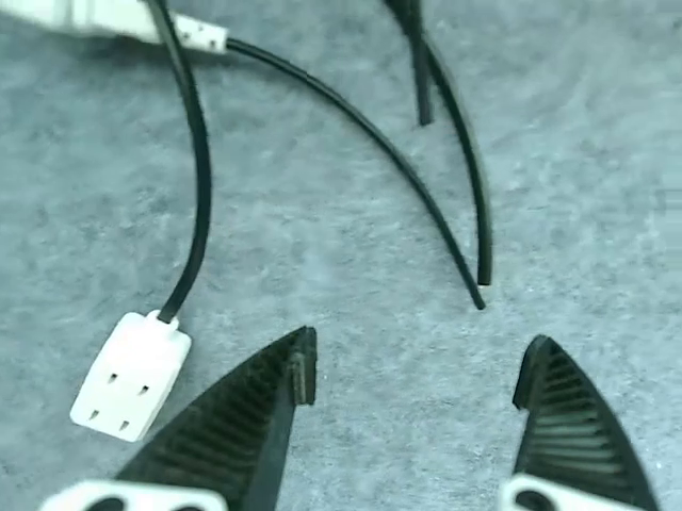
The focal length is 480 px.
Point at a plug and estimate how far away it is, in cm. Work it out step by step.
Location: (131, 377)
Endpoints: (96, 356), (168, 392)
Size in pixels = sqrt((168 - 96)^2 + (392 - 356)^2) = 80 px
Physical size: about 2.9 cm
Depth = focal length * physical size / size in pixels = 480 * 2.9 / 80 = 17.4 cm
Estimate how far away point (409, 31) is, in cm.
15.0
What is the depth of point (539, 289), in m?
0.186
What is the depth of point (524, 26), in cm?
15.0
